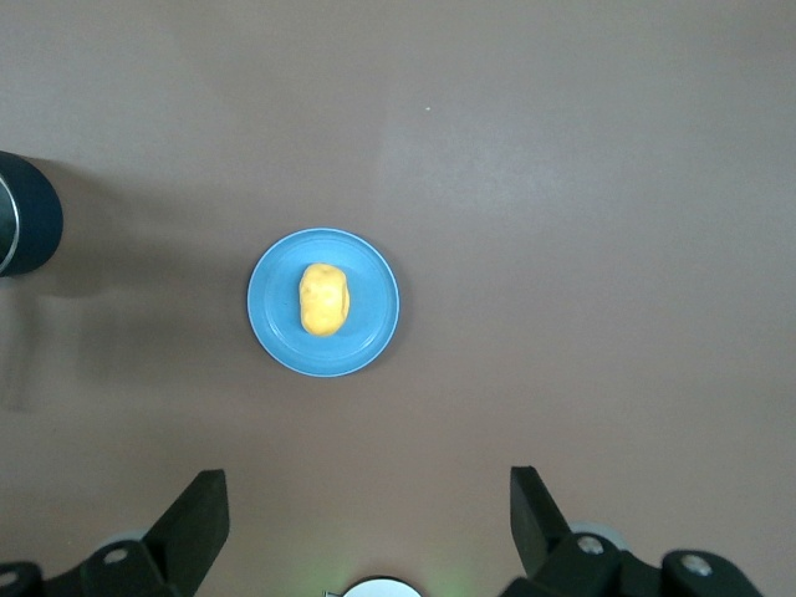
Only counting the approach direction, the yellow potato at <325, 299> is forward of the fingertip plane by 44 cm.
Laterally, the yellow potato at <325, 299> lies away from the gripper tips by 8 cm left.
